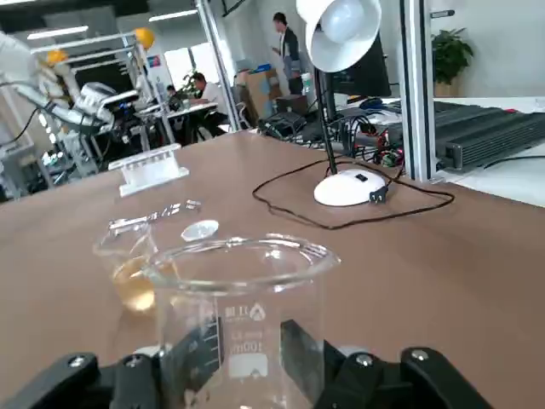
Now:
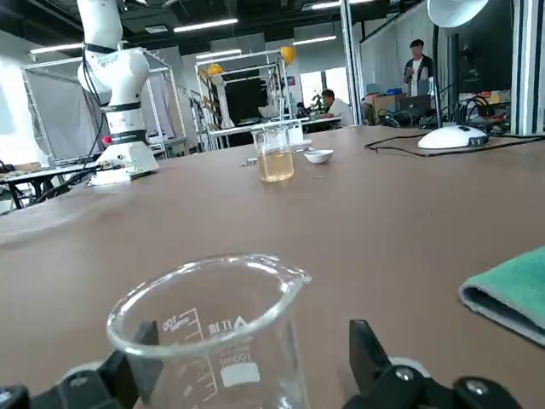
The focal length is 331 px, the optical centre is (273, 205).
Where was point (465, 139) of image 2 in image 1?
[365, 194]
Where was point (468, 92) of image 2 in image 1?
[342, 93]
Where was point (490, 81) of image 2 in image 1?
[362, 84]
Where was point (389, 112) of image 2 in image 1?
[268, 118]
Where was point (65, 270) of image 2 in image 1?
out of view
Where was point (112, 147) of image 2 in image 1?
out of view
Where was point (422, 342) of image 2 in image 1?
out of view
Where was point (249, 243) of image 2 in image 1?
out of view
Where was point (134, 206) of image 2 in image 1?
out of view
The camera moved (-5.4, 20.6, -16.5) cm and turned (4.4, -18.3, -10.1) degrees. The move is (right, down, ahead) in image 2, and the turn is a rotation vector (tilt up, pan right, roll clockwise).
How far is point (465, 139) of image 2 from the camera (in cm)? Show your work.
Same point in image 1: (365, 194)
Lens distortion: small
Corrected for the turn = (365, 194) rotated by (-4.4, 18.3, 10.1) degrees = (493, 249)
Parallax in y = 249 - 139 = 110 px
Pixels from centre = 249 - 205 = 44 px
Depth = (focal length * move down - pixels from centre * move ahead) / parallax = (331 * 20.6 - 44 * (-16.5)) / 110 = (6818.6 - (-726)) / 110 = 7544.6 / 110 = 68.6 cm
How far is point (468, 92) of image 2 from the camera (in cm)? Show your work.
Same point in image 1: (342, 93)
Lens distortion: small
Corrected for the turn = (342, 93) rotated by (-4.4, 18.3, 10.1) degrees = (481, 133)
Parallax in y = 133 - 92 = 41 px
Pixels from centre = 133 - 205 = -72 px
Depth = (focal length * move down - pixels from centre * move ahead) / parallax = (331 * 20.6 - (-72) * (-16.5)) / 41 = (6818.6 - 1188) / 41 = 5630.6 / 41 = 137.3 cm
